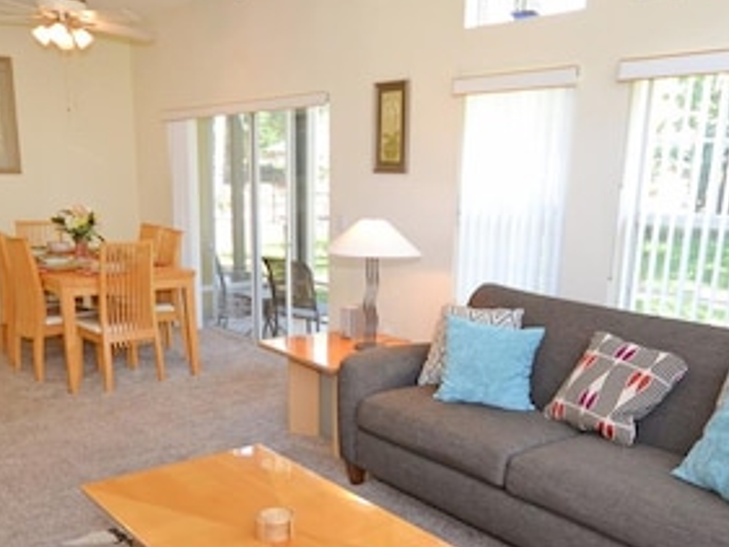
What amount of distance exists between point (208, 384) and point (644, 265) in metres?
2.82

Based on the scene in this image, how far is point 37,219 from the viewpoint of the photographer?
22.7 feet

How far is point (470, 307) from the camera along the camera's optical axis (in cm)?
365

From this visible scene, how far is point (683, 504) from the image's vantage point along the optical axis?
7.21ft

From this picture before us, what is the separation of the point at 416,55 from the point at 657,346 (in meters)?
2.35

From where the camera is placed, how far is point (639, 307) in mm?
3526

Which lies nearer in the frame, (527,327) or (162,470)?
(162,470)

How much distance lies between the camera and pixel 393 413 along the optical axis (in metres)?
3.11

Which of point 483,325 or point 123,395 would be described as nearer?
point 483,325

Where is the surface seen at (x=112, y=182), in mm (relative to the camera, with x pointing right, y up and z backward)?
(-2461, 852, -7326)

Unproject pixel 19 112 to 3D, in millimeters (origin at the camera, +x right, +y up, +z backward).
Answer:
(-3060, 1390, -6704)

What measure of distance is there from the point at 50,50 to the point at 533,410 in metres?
5.70

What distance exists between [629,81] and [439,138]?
3.94 feet

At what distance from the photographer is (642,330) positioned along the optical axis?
9.92 ft

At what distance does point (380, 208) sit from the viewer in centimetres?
483

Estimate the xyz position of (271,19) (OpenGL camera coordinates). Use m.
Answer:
(-0.67, 1.80, -5.54)

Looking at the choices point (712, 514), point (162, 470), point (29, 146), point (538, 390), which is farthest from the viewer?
point (29, 146)

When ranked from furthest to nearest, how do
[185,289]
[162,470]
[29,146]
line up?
1. [29,146]
2. [185,289]
3. [162,470]

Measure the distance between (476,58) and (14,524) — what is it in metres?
3.23

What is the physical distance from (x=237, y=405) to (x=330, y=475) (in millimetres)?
1167

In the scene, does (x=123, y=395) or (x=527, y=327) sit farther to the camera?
(x=123, y=395)

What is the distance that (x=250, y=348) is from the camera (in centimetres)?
588

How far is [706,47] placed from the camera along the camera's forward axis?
3.20m
